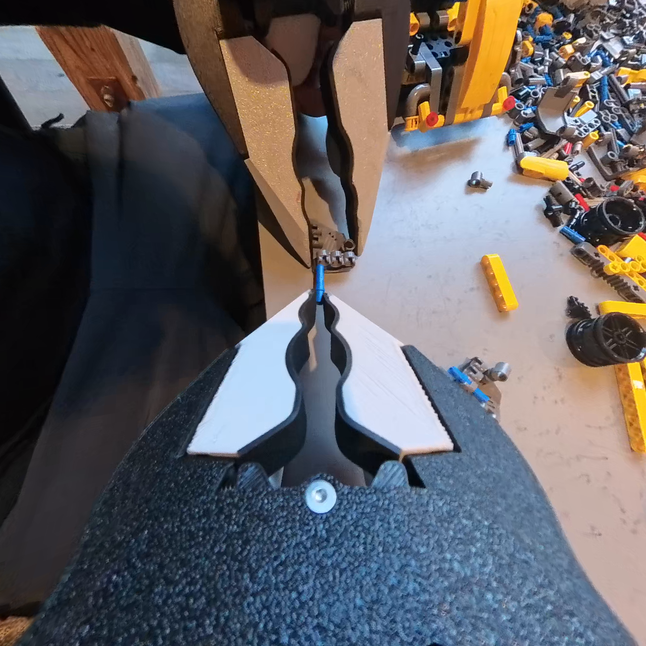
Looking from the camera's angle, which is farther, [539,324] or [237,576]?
[539,324]

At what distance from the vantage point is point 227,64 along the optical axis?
11.1 cm

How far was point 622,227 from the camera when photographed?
189mm

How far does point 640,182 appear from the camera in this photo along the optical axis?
0.212 metres

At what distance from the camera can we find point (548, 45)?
257mm

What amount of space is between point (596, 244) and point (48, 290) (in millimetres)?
391

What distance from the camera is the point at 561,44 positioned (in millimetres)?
255

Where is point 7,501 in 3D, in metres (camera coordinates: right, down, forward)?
(-0.210, 0.119, 0.180)

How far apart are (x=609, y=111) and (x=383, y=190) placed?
225mm

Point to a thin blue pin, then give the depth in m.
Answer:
(319,281), 0.154 m

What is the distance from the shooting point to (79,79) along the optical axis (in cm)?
78.8

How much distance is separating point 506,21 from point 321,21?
0.114m

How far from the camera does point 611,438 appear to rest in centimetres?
15.9

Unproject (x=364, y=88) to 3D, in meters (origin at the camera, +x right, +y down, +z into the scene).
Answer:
(0.019, -0.108, 0.125)

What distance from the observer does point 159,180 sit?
26.1cm

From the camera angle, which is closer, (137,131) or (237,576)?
(237,576)

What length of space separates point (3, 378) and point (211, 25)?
0.747 ft

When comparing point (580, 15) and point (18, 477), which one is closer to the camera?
point (18, 477)
